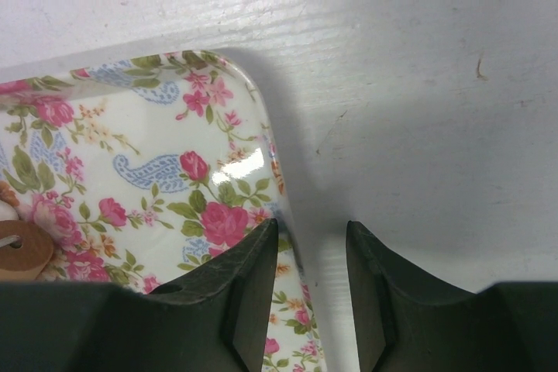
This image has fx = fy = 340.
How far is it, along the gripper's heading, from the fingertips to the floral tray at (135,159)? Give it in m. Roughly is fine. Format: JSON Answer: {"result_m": 0.02}
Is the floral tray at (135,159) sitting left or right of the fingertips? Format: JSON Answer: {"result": "left"}
